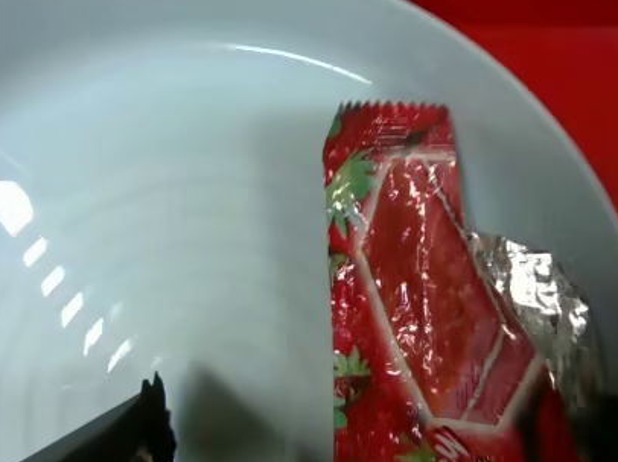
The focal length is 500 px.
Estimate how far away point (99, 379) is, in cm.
10.5
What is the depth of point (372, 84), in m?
0.11
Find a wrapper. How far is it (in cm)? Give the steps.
Pixel: (454, 441)
Opposite edges: (332, 313), (587, 305)
Span in the image = sqrt((587 - 332)**2 + (313 - 305)**2) = 255 px
Actual span ~ 5.1 cm
Depth = focal length * actual span / span in the image = 500 * 5.1 / 255 = 10.0 cm
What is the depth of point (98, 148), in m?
0.11
